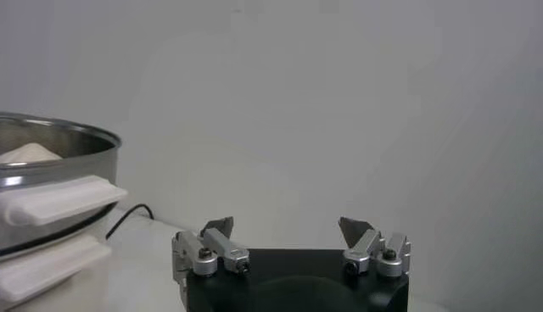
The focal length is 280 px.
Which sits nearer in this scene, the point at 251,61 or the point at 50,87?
the point at 251,61

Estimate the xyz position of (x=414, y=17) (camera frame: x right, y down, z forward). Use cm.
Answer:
(22.4, -22.5, 44.2)

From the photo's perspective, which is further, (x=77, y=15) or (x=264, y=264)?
(x=77, y=15)

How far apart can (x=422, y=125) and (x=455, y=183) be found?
0.364ft

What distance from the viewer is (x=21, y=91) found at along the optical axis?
687mm

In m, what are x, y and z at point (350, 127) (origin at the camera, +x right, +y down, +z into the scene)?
(0.135, -0.053, 0.492)

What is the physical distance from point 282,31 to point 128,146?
0.419 metres

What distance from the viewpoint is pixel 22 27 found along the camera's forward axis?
2.167 feet

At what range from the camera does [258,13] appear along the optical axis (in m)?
0.509

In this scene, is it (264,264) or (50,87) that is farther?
(50,87)

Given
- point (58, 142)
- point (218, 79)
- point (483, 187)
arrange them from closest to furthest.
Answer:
1. point (58, 142)
2. point (483, 187)
3. point (218, 79)

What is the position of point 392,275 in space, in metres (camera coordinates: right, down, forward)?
(0.062, 0.063, 0.146)

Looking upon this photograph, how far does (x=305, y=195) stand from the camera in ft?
1.750

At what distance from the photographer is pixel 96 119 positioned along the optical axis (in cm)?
63.9

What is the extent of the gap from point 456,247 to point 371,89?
312 millimetres

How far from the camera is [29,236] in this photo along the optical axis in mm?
222

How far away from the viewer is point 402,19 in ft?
1.468

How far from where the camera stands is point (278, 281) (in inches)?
5.35

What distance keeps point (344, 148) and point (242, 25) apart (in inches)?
11.80

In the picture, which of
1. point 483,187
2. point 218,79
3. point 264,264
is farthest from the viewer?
point 218,79

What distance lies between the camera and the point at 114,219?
0.600 m

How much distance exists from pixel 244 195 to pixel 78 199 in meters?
0.355

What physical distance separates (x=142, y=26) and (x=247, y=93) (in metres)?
0.271
